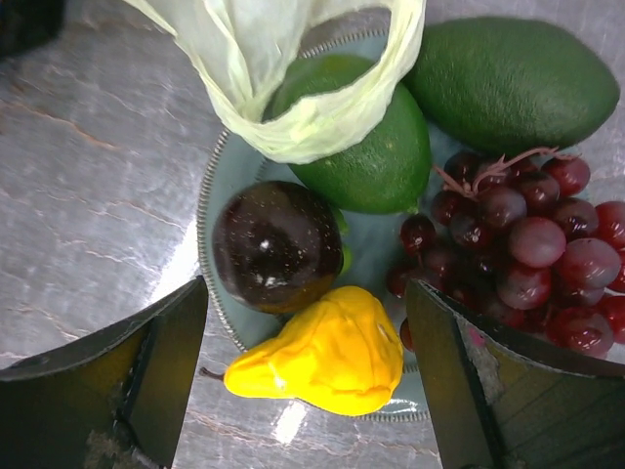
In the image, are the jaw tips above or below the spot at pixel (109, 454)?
Above
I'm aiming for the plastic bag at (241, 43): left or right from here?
Left
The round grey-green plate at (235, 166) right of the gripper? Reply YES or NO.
NO
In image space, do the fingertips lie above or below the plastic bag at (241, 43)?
Below
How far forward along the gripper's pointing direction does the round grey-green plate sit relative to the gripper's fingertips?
8.7 cm
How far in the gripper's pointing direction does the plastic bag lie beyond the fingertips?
12.2 cm
